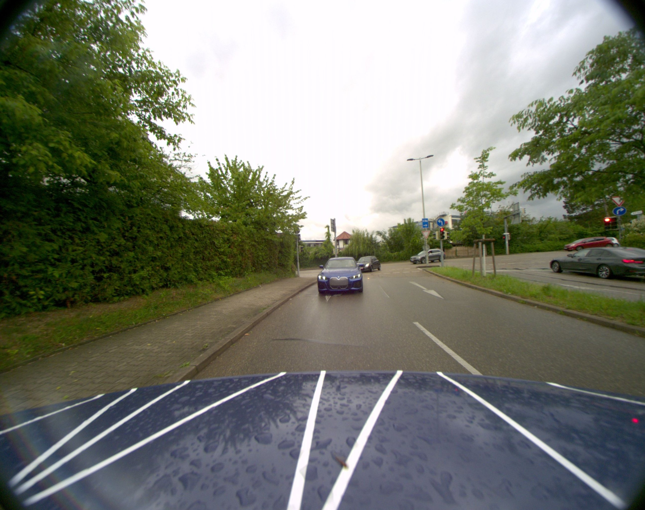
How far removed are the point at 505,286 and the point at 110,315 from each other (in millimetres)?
11839

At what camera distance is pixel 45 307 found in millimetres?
4068

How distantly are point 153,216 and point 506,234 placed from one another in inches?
1807

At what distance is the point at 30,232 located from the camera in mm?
3771

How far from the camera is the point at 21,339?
11.8 feet

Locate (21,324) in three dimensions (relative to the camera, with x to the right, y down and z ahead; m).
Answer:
(-5.07, 1.12, 3.79)

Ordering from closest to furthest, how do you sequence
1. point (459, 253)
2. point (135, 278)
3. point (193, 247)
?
point (135, 278), point (193, 247), point (459, 253)

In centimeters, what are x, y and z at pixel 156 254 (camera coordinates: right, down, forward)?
(-470, -8, 635)

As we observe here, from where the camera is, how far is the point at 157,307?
591 centimetres

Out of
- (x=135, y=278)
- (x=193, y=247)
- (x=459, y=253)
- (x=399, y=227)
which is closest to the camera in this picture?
(x=135, y=278)

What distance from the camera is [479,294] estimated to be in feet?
27.5

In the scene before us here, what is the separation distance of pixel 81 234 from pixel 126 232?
1121mm

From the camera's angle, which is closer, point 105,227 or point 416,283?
point 105,227

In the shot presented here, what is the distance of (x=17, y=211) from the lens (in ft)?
11.9

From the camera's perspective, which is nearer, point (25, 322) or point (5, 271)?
point (5, 271)

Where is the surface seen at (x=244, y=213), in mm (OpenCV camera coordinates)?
(-5336, -2980, 15243)

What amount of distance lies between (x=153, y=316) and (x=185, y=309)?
3.03ft

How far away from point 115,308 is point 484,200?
42.3 feet

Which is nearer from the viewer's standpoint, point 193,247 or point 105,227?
point 105,227

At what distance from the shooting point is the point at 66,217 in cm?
434

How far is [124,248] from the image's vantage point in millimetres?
5589

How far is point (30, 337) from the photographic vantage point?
3.72 metres

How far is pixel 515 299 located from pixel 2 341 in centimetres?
1126
